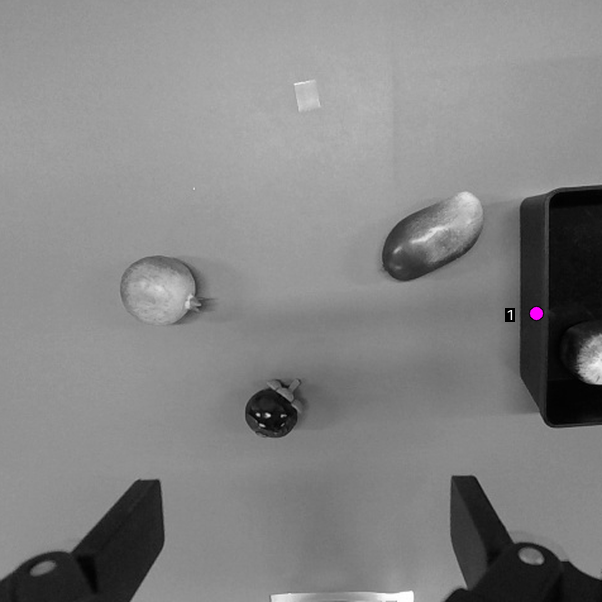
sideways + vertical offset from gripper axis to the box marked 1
21.1 centimeters to the right, 2.3 centimeters up

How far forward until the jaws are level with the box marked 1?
34.1 centimeters

